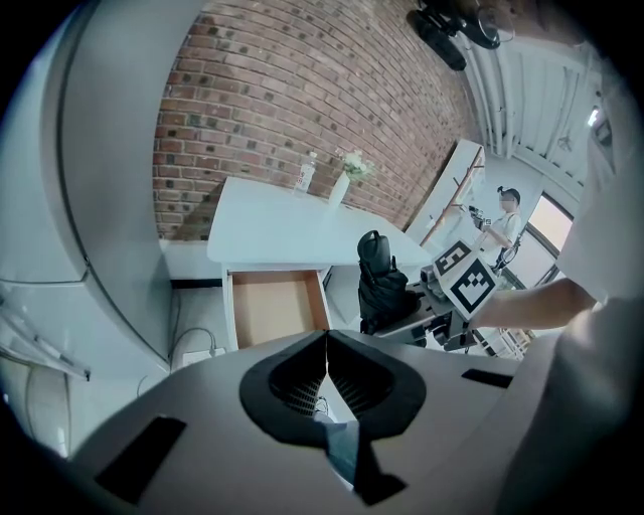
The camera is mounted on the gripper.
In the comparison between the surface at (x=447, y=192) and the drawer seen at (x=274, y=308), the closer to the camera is the drawer seen at (x=274, y=308).
